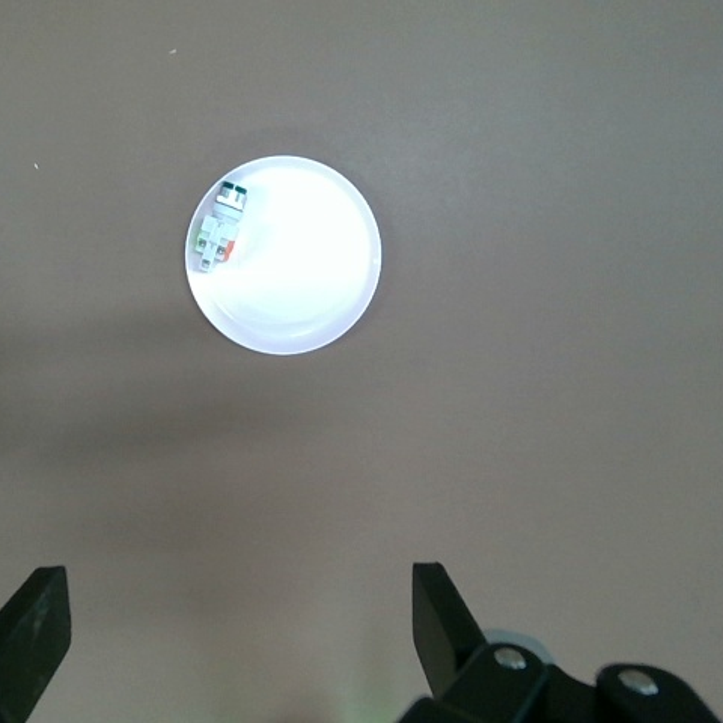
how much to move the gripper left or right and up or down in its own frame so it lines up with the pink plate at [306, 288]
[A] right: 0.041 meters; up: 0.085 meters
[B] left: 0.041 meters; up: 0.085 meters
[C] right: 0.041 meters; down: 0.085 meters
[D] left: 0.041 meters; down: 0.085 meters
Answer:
A
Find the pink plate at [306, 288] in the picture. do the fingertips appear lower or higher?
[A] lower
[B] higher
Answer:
A
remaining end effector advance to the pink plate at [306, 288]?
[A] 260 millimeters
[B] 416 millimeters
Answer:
B
